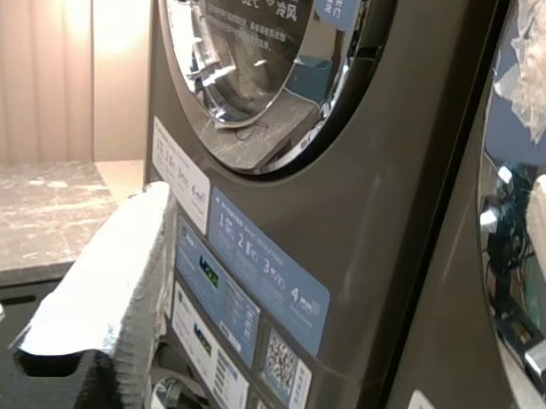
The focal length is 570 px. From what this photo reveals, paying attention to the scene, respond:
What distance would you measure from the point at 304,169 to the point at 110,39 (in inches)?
42.97

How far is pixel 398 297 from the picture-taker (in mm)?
585

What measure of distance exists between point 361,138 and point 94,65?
1.203 metres

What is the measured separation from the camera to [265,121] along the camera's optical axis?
2.163ft

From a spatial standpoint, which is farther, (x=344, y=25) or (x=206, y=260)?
(x=206, y=260)

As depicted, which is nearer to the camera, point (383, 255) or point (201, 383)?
point (383, 255)

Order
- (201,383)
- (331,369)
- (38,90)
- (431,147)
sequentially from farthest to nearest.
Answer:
(38,90) → (201,383) → (331,369) → (431,147)

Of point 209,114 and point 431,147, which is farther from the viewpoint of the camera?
point 209,114

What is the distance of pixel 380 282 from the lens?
58.4 centimetres

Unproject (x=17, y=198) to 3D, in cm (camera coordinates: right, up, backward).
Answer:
(-62.8, 1.4, -147.1)

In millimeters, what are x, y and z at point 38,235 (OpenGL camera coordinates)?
(-519, -70, -1322)

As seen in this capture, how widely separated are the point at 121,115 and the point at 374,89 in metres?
1.222

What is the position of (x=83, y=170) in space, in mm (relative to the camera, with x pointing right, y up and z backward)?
(-512, 91, -1617)

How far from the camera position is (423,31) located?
488mm

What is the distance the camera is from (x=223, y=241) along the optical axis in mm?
813

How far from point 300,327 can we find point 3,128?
1187 millimetres

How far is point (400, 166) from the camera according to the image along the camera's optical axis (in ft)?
1.752

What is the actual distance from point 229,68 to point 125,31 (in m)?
0.874

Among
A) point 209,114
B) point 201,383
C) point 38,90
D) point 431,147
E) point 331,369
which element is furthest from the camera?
point 38,90

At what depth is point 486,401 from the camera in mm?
424

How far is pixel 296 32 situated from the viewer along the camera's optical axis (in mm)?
620

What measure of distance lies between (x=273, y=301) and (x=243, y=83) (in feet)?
0.902

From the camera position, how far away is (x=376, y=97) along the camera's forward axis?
1.729ft
